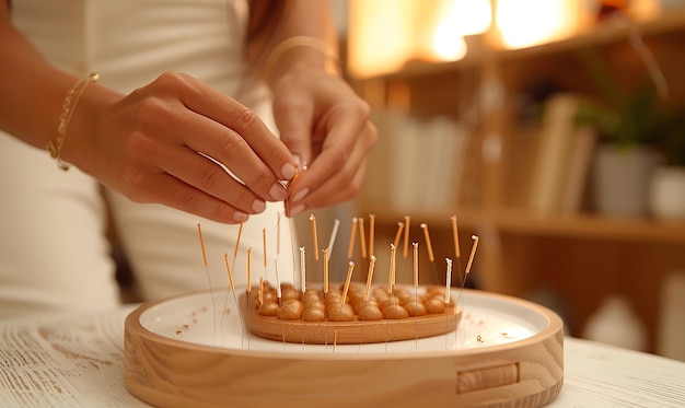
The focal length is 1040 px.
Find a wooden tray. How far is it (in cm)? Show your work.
Position in the image: (350, 328)
Edge pixels: (245, 326), (455, 326)
Size in the image = 455 - 245 = 210 px
Physical size ≈ 14.0 cm
Depth = focal length × physical size / size in the image = 1040 × 14.0 / 210 = 69.3 cm
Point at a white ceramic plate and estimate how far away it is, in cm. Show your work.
Position in the image: (232, 329)
Edge pixels: (140, 323), (544, 326)
Size in the image = √((544 - 140)² + (326 - 323)²) = 404 px
Physical size ≈ 29.6 cm
Depth = focal length × physical size / size in the image = 1040 × 29.6 / 404 = 76.2 cm
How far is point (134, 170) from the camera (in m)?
0.731
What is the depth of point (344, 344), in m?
0.694
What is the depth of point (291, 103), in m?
0.860
